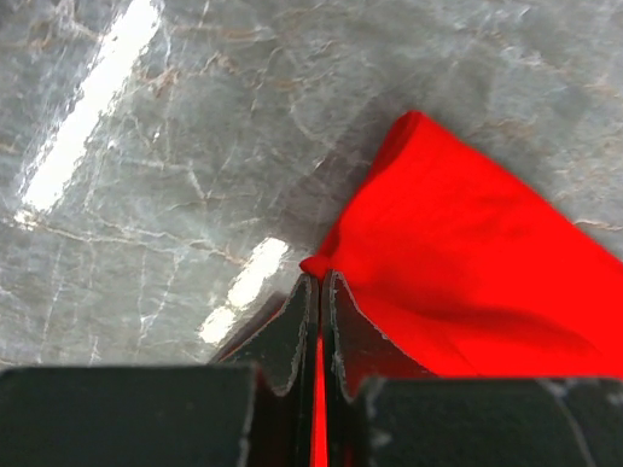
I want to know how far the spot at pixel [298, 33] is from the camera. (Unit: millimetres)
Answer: 154
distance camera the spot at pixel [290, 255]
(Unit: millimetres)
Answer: 187
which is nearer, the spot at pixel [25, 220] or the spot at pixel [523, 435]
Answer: spot at pixel [523, 435]
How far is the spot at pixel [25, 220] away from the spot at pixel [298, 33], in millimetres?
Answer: 111
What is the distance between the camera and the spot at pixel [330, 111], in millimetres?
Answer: 166
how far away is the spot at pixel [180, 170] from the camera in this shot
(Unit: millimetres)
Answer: 165
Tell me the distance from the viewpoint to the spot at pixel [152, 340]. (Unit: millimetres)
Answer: 191
